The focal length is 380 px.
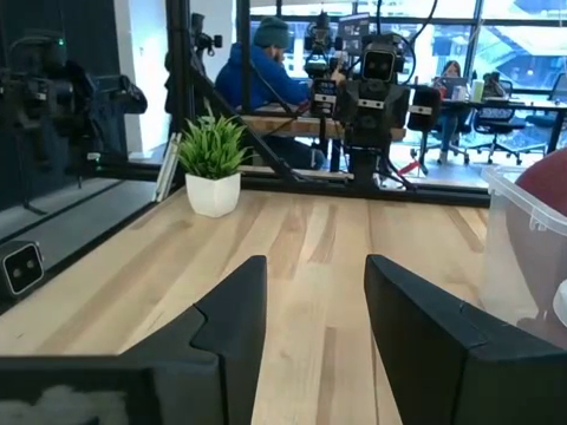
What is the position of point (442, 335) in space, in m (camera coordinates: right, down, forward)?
(0.028, 0.022, 0.066)

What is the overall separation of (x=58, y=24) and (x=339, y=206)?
3205 millimetres

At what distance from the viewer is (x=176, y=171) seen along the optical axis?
0.769 meters

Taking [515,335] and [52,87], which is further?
[52,87]

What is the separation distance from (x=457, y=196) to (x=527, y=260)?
0.445 metres

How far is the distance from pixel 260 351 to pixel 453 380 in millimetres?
44

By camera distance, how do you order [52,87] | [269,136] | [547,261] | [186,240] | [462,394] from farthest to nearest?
1. [269,136]
2. [52,87]
3. [186,240]
4. [547,261]
5. [462,394]

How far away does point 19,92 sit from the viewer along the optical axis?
657 millimetres

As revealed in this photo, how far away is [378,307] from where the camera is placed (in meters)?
0.095

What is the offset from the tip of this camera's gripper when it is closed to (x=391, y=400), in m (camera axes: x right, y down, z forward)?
(0.073, 0.129, 0.188)

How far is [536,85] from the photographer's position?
3.808 m

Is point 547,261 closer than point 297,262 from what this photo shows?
Yes

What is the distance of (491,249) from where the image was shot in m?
0.396

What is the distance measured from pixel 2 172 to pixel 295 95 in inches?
85.10

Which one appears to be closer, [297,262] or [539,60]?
[297,262]

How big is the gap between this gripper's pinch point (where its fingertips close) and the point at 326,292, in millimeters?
340

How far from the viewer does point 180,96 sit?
2.425 feet

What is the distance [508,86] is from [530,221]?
4.277 m

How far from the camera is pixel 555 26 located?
3.646m

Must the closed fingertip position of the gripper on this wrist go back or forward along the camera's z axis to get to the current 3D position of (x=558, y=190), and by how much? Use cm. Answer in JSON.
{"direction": "forward", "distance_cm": 23.3}

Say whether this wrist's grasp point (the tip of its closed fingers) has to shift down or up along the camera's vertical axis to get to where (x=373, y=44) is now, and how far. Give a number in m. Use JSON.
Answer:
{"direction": "up", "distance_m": 0.278}

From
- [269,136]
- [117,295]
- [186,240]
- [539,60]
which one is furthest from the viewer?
[539,60]

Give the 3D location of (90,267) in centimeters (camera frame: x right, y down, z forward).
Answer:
(-23.9, 6.8, 47.6)

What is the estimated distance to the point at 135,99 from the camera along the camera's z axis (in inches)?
46.23

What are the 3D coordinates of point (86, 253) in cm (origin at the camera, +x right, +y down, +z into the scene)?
(-26.2, 5.4, 51.2)

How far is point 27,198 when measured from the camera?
9.472 ft

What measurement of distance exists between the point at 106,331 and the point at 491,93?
165.13 inches
